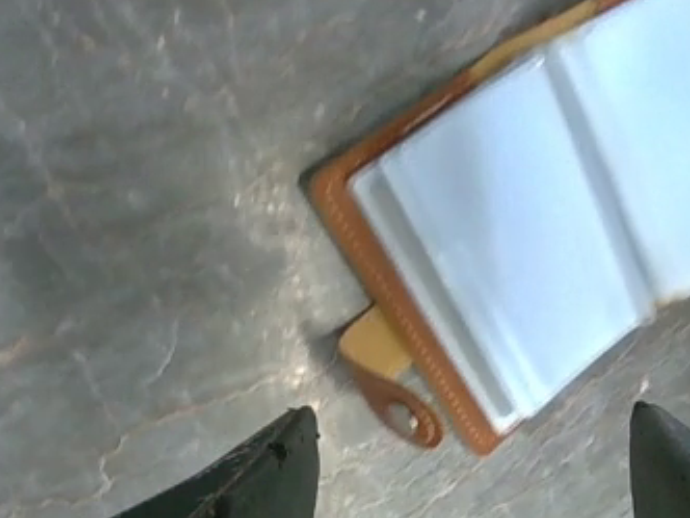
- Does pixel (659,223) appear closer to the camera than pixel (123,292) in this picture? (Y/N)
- N
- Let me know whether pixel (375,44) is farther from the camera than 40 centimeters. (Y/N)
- N
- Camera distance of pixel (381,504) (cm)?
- I'd estimate 24.3 centimeters.
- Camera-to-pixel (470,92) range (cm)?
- I'd say 22.5 centimeters.
